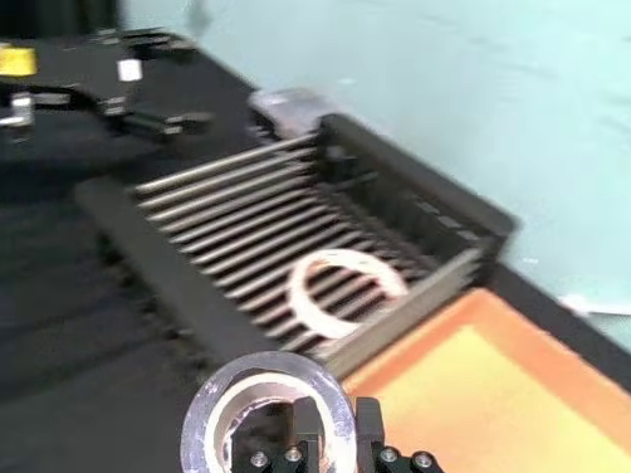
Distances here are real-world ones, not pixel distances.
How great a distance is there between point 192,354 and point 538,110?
354 mm

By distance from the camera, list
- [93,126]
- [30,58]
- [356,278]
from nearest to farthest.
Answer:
[30,58] < [356,278] < [93,126]

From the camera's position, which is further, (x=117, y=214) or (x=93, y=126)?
(x=93, y=126)

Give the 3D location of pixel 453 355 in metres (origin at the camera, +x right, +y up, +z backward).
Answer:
(0.109, -0.095, -0.387)

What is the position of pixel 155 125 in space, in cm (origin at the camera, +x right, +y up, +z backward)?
(-12.1, 8.4, -37.8)

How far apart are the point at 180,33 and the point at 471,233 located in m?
0.696

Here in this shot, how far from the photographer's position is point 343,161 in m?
0.500

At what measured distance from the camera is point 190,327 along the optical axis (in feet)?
0.854

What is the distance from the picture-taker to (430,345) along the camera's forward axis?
37.5 cm

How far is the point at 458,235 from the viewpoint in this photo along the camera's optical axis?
1.378 feet

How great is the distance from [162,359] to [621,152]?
388mm

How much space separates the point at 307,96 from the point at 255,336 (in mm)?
432

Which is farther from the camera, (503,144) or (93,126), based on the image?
(93,126)

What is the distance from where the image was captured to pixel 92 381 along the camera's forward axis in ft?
1.051

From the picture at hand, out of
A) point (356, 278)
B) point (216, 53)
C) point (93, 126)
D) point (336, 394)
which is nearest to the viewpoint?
point (336, 394)

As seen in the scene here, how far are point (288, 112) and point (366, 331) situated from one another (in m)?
0.359

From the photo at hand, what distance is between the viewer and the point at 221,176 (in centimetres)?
43.0

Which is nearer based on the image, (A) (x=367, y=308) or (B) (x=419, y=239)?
(A) (x=367, y=308)

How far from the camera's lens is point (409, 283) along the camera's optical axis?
43.6 centimetres

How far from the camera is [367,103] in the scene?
1.948 feet

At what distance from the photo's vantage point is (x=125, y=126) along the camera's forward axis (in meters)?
0.382

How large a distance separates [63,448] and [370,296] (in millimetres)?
245

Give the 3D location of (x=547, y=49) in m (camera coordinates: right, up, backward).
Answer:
(0.194, 0.156, -0.417)
